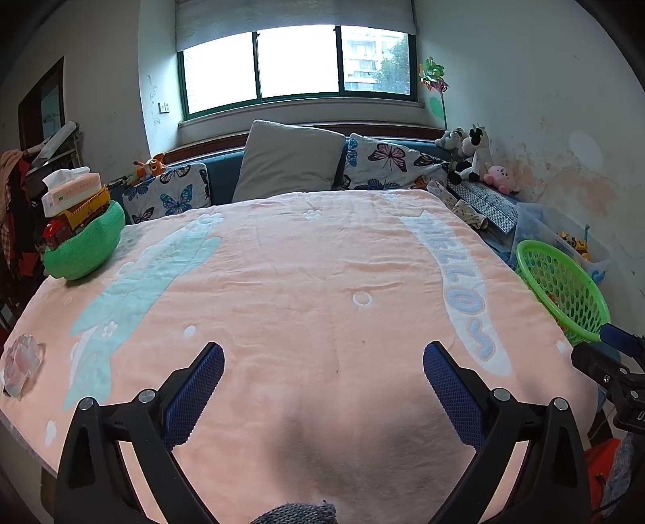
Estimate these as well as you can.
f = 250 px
**What's the camera-distance offset of the surface at <337, 390> beyond the surface at <181, 412>, in centimetres?**
I'd say 15.1cm.

**How far from the camera would you say the surface at <346, 120> is, in centimetres?**
About 172.4cm from the camera.

**Not the pixel distance, the real one: how far is the surface at <413, 430> from the surface at <181, 412>, in centimetres?**
I'd say 19.3cm.

**Estimate the camera's range to the surface at <181, 453>. Measure in centimetres.**
15.8cm.

